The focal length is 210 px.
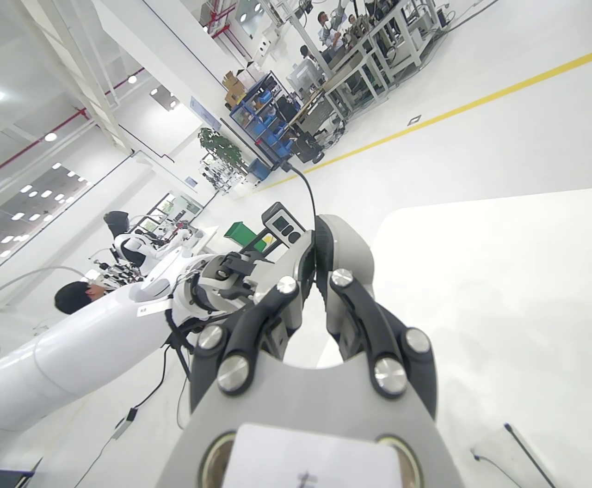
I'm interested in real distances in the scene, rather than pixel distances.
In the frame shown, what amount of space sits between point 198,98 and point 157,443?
5052 millimetres

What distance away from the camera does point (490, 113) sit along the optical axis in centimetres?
154.9

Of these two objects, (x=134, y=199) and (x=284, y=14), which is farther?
(x=134, y=199)

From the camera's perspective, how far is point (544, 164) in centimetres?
107.2

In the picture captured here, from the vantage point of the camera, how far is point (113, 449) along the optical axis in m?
2.10

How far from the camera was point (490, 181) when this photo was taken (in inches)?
47.76

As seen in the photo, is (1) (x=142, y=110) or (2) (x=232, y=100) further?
(1) (x=142, y=110)

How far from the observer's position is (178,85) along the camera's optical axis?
13.209 feet

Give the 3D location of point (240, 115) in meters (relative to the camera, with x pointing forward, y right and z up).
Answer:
(4.381, -1.568, 2.400)

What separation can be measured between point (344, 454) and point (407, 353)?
0.103 feet

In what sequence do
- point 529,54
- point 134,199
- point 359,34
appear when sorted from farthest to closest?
point 134,199, point 359,34, point 529,54

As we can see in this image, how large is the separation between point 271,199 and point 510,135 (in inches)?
126.91

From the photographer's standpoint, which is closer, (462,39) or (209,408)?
(209,408)

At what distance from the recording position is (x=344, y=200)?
216.3 centimetres

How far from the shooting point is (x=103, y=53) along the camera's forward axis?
447.0 cm

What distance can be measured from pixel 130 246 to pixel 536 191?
10.153 feet

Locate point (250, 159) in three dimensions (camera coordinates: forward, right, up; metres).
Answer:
(5.261, -1.609, 1.755)

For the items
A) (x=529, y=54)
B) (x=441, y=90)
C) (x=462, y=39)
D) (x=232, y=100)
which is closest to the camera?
(x=529, y=54)

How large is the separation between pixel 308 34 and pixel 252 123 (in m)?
1.89

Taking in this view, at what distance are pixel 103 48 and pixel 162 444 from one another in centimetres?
703.7

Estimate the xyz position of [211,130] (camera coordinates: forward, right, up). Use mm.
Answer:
(5068, -2532, 2410)

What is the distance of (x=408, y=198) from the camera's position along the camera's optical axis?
1564 mm

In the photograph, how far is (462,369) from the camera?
0.27 m
